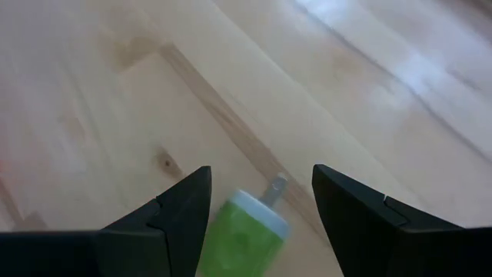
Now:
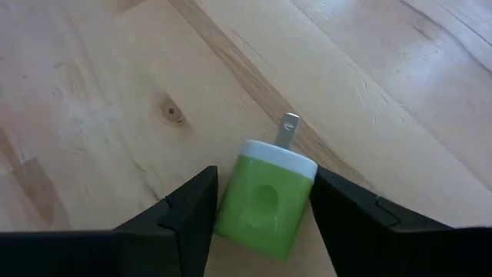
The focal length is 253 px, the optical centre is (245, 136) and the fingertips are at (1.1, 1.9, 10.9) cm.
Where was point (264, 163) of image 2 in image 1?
[246, 215]
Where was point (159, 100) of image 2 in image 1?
[157, 153]
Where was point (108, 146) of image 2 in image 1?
[107, 196]
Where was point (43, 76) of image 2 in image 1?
[46, 130]
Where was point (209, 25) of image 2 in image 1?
[204, 85]
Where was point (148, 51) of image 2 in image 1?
[147, 107]
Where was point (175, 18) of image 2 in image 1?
[173, 78]
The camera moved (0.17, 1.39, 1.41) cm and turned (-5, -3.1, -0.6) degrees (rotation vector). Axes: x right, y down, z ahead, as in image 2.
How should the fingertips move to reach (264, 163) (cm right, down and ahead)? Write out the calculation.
In image 1: (246, 215)
Lens distortion: small
Corrected for the turn = (246, 215) rotated by (5, 3.1, 0.6) degrees = (259, 192)
Disparity in y = 192 - 163 = 29 px
Pixels from centre = 192 - 136 = 56 px
Depth = (focal length · move down - pixels from centre · move ahead) / disparity = (253 · 1.39 - 56 · 1.41) / 29 = (351.67 - 78.96) / 29 = 272.71 / 29 = 9.4 cm
Right of the camera = (x - centre x) · depth / focal length = (264 - 245) · 9.4 / 253 = 0.7 cm
Down from the camera = (y - centre y) · depth / focal length = (163 - 136) · 9.4 / 253 = 1.0 cm
Offset = (right, down, depth) - fingertips = (0.7, 1.0, 9.4) - (1.1, 1.9, 10.9) = (-0.4, -0.9, -1.5) cm
Would the fingertips close on that exact spot? maybe
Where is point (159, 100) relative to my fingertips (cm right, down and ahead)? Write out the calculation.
In image 1: (157, 153)
Lens distortion: small
Corrected for the turn = (157, 153) rotated by (5, 3.1, 0.6) degrees = (172, 130)
Disparity in y = 130 - 100 = 30 px
Pixels from centre = 130 - 136 = -6 px
Depth = (focal length · move down - pixels from centre · move ahead) / disparity = (253 · 1.39 - (-6) · 1.41) / 30 = (351.67 - (-8.46)) / 30 = 360.13 / 30 = 12.0 cm
Right of the camera = (x - centre x) · depth / focal length = (159 - 245) · 12.0 / 253 = -4.1 cm
Down from the camera = (y - centre y) · depth / focal length = (100 - 136) · 12.0 / 253 = -1.7 cm
Offset = (right, down, depth) - fingertips = (-4.1, -1.7, 12.0) - (1.1, 1.9, 10.9) = (-5.2, -3.6, 1.1) cm
Would the fingertips close on that exact spot? no
